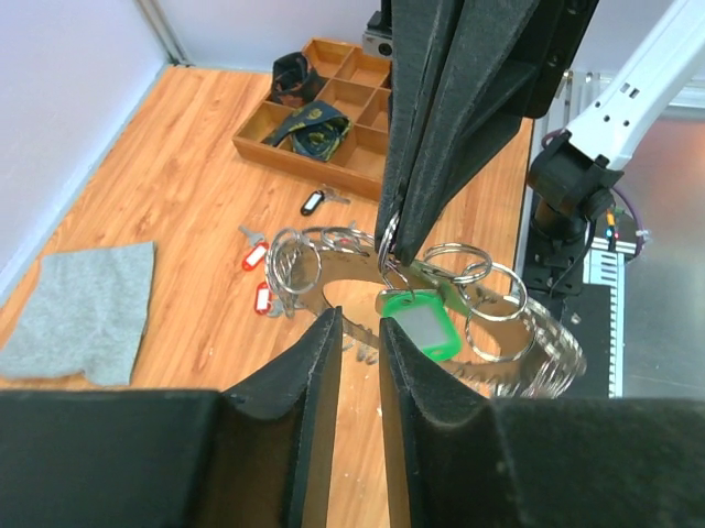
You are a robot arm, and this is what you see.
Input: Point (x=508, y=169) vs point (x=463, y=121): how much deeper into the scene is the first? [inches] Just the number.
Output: 20.2
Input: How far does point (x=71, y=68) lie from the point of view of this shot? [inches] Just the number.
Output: 27.4
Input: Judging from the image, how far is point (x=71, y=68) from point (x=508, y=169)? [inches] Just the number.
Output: 28.3
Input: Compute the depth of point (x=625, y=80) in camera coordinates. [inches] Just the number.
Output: 15.8
